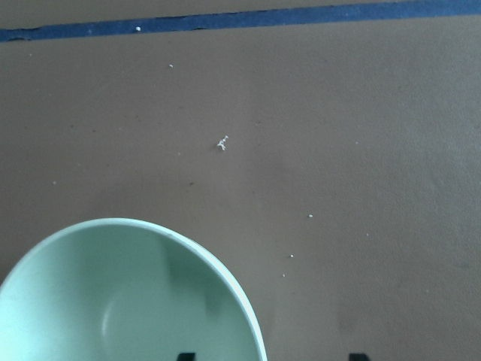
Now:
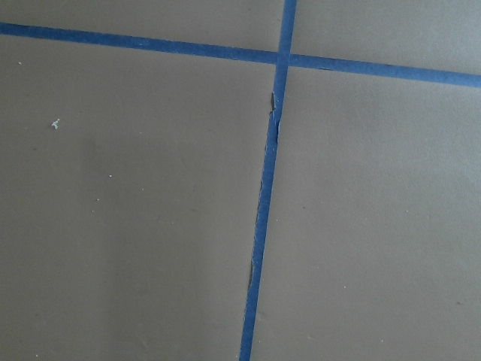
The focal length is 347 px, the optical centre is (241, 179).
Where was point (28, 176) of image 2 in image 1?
[181, 225]
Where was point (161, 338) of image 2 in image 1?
out of view
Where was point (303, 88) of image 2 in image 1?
out of view
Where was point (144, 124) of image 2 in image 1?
[361, 129]
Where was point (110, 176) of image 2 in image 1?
[310, 216]
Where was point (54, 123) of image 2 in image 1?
[220, 143]
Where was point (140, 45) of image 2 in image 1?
[345, 16]
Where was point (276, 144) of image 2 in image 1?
out of view
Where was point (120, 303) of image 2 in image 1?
out of view
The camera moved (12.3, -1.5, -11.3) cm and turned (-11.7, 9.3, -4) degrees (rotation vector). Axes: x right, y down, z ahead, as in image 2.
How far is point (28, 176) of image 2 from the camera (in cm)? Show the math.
In image 1: (181, 225)
Lens distortion: small
Corrected for the turn = (181, 225) rotated by (11.7, -9.3, 4) degrees = (120, 148)
Shift in x = 120 - 28 = 92 px
Pixels from centre = 120 - 241 = -121 px
Depth = (focal length × move right - pixels from centre × move ahead) / shift = (347 × 12.3 - (-121) × (-11.3)) / 92 = (4268.1 - 1367.3) / 92 = 2900.8 / 92 = 31.5 cm
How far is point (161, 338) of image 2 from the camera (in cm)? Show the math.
In image 1: out of view, so can't triangulate
Depth by eye ≈ 32.3 cm
